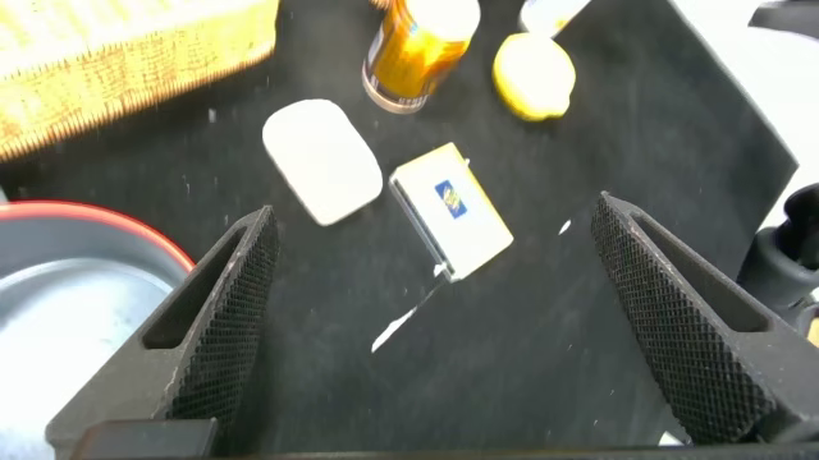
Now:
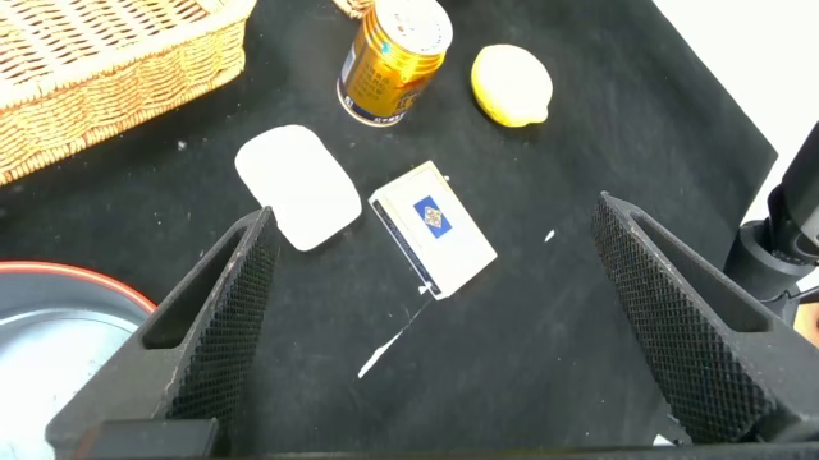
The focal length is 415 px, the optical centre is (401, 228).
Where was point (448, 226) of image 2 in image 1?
[465, 209]
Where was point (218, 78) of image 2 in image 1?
[250, 50]
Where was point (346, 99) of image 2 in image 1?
[371, 78]
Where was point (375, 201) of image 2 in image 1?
[396, 180]
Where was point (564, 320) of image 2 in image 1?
[577, 309]
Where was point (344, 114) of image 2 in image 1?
[370, 93]
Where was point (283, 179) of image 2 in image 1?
[308, 151]
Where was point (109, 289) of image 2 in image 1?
[146, 239]
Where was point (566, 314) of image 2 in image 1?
[578, 304]
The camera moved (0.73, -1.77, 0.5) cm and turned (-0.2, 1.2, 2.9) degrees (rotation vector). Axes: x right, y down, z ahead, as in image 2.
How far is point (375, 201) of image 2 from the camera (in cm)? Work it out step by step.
In image 1: (396, 180)
Lens distortion: small
With the camera's turn undone = (396, 180) rotated by (0.2, -1.2, -2.9) degrees = (385, 179)
Parallax in y = 179 - 201 = -22 px
Pixels from centre = 179 - 228 = -49 px
Depth = (focal length * move down - pixels from centre * move ahead) / parallax = (415 * (-1.77) - (-49) * 0.5) / (-22) = (-734.55 - (-24.5)) / (-22) = -710.05 / (-22) = 32.3 cm
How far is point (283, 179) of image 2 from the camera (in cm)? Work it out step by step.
In image 1: (308, 151)
Lens distortion: small
With the camera's turn undone = (308, 151) rotated by (0.2, -1.2, -2.9) degrees = (295, 154)
Parallax in y = 154 - 179 = -25 px
Pixels from centre = 154 - 228 = -74 px
Depth = (focal length * move down - pixels from centre * move ahead) / parallax = (415 * (-1.77) - (-74) * 0.5) / (-25) = (-734.55 - (-37)) / (-25) = -697.55 / (-25) = 27.9 cm
